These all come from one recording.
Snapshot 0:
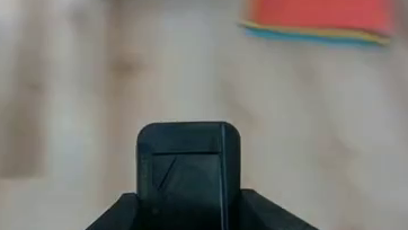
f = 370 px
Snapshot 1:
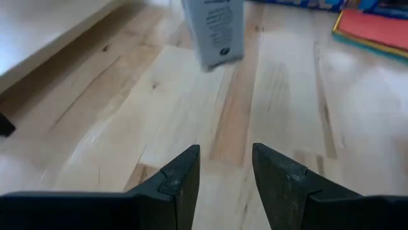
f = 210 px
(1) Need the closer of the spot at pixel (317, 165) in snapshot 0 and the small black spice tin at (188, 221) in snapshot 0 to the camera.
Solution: small black spice tin at (188, 221) in snapshot 0
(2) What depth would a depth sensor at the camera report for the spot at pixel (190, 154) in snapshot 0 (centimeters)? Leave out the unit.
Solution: 9.8
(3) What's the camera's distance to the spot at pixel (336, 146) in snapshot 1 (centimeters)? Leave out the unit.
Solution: 20.5
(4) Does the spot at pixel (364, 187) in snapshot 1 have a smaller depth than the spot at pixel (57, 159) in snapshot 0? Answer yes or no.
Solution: Yes.
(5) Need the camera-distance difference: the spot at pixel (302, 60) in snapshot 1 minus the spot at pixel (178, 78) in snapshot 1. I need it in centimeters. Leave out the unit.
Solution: 4.9
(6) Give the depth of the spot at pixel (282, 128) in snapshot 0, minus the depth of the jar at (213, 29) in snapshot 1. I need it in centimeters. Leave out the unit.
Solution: 17.2
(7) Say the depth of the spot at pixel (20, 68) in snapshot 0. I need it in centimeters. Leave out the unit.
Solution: 37.8
